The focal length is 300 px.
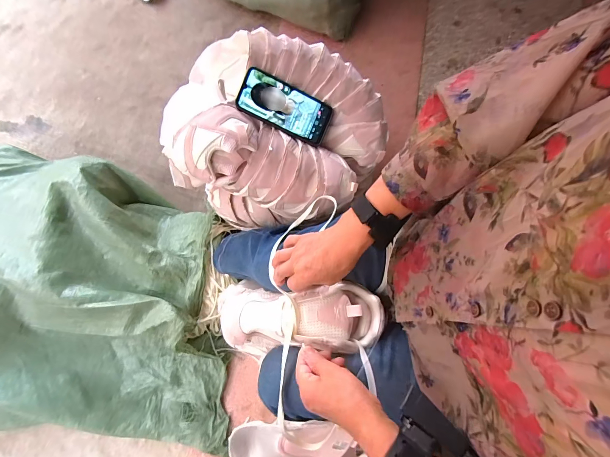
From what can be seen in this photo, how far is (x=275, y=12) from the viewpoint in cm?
100.1

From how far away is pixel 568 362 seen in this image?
0.180 meters

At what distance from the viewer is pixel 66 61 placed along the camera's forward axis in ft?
3.882

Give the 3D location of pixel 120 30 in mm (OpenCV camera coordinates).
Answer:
(-720, -773, 1156)

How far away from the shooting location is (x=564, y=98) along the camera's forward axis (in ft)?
0.704

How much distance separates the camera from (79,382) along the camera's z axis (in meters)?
0.734

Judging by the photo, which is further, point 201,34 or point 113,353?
point 201,34

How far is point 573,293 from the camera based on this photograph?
7.04 inches

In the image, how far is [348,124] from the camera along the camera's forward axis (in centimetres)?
56.7

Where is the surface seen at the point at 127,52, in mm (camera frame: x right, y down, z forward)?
(-670, -663, 1119)

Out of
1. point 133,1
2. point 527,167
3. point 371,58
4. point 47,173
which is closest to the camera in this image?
point 527,167

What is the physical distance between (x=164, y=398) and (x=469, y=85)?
94.0 centimetres

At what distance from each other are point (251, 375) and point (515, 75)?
2.894ft

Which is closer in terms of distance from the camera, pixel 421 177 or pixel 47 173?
pixel 421 177

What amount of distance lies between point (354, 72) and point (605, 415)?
0.580m

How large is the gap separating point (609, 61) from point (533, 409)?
0.770ft

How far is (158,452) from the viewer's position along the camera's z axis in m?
0.849

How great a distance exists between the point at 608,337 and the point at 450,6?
1332mm

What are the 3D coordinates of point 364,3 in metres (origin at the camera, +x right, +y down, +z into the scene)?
(0.220, -0.824, 1.087)

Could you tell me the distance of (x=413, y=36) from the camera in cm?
106.5

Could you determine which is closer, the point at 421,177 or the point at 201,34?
the point at 421,177

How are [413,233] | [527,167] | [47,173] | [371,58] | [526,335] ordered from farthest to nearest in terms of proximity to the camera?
[371,58] > [47,173] > [413,233] > [527,167] > [526,335]

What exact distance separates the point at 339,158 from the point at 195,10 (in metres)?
1.031
